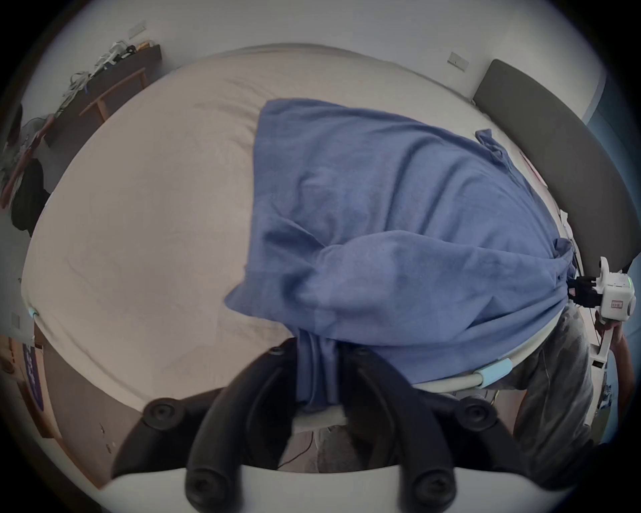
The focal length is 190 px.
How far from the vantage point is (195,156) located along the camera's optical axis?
159mm

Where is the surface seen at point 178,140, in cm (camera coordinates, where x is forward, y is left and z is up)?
(16.2, 17.8, 14.6)

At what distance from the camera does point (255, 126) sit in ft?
0.601

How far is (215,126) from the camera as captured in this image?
0.176 meters

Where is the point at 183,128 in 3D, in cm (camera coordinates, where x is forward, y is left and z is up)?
(17.1, 18.4, 17.3)

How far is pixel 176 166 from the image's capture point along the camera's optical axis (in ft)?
0.501

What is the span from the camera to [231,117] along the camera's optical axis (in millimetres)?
186

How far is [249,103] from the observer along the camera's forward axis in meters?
0.202

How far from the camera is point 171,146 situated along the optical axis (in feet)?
0.519

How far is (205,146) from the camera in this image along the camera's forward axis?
0.165m

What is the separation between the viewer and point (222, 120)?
182mm
